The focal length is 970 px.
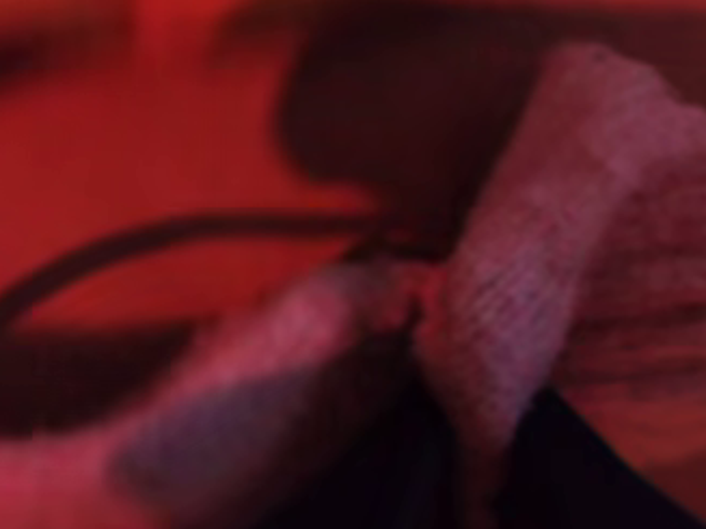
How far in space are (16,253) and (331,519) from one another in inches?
2.93

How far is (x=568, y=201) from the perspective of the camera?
0.423 ft

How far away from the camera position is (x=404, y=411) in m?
0.112

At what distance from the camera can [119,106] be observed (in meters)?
0.143

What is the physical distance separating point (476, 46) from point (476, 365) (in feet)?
0.186

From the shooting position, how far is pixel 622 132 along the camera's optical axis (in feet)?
0.435

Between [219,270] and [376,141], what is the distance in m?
0.030

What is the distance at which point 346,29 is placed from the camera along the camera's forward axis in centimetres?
14.5

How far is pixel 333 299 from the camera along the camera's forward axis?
13.0 cm

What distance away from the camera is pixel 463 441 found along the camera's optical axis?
0.113 m

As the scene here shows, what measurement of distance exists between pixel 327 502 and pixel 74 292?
0.221ft

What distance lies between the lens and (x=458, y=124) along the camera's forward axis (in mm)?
150

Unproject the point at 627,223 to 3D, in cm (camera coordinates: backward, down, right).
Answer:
(-13.5, -0.6, 3.9)

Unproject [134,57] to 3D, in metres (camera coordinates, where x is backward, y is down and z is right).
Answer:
(-0.142, -0.030, -0.031)

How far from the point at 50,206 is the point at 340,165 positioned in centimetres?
4.1

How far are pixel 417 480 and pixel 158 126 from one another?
2.81 inches

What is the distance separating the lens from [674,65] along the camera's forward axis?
0.505 feet

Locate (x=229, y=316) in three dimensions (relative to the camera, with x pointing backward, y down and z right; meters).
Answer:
(-0.146, 0.007, -0.018)
